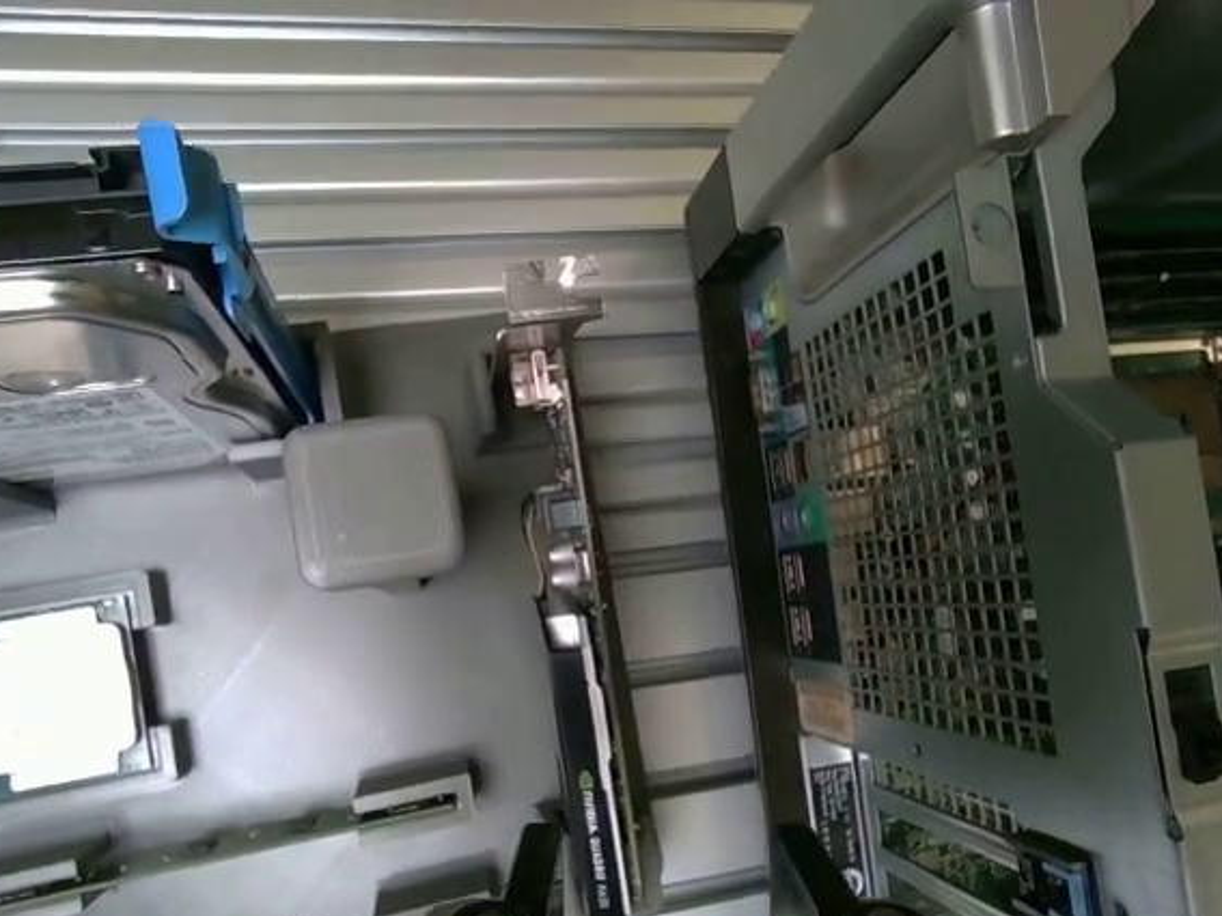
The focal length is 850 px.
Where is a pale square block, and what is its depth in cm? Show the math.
Position in the image: (369, 498)
Endpoints: (361, 418), (386, 584)
Size in the image = √((386 − 361)² + (584 − 418)²) = 168 px
Physical size ≈ 3.0 cm
Distance from the camera = focal length × physical size / size in the image = 850 × 3.0 / 168 = 15.2 cm
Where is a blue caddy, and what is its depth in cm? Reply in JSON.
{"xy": [188, 195], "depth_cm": 12.6}
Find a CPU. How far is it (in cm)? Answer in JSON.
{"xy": [52, 701], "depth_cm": 24.8}
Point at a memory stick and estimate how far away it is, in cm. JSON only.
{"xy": [195, 839], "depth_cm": 26.2}
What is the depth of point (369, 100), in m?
0.30
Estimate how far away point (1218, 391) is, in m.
0.33
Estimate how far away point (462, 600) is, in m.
0.29
